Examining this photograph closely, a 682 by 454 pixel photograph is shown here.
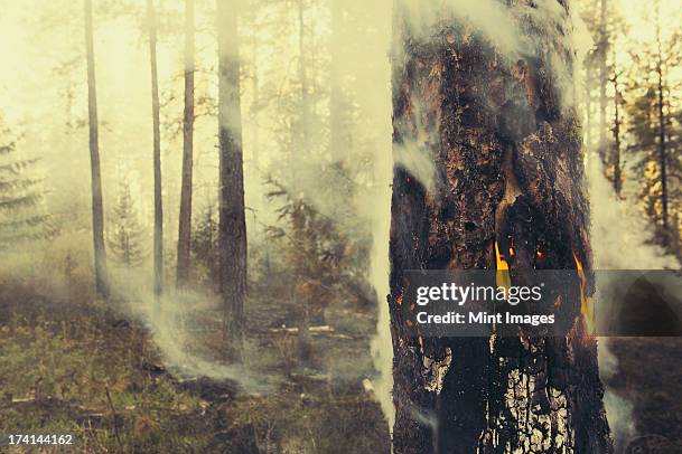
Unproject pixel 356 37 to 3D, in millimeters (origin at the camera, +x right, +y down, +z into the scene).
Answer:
(196, -2372, 6871)

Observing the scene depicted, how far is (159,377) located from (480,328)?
416cm

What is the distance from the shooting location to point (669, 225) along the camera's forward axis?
5.55 meters

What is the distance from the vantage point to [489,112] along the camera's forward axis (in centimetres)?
201

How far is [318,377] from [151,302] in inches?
104

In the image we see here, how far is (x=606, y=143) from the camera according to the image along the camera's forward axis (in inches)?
255

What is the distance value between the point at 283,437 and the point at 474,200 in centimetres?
317

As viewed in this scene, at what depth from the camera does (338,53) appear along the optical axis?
7770 millimetres

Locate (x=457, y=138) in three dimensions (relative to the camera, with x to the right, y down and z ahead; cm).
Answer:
(43, -33, 204)

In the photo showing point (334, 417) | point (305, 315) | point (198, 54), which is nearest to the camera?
point (334, 417)

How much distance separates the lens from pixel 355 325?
234 inches

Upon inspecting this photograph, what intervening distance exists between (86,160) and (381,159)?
16.8 feet

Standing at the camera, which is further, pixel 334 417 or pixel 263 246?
pixel 263 246

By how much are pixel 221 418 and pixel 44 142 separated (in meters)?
4.79

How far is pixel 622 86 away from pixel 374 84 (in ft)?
9.17

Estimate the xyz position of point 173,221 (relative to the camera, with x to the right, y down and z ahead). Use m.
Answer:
(-3.11, -0.09, 10.18)

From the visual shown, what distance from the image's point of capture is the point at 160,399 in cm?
507

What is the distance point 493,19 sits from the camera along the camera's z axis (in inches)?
79.3

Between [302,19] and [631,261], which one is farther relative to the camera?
[302,19]

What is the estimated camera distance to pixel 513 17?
6.62 ft

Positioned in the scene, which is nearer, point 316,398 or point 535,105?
point 535,105

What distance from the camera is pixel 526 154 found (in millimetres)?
2001

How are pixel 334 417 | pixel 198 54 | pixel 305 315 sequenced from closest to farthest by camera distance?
1. pixel 334 417
2. pixel 305 315
3. pixel 198 54
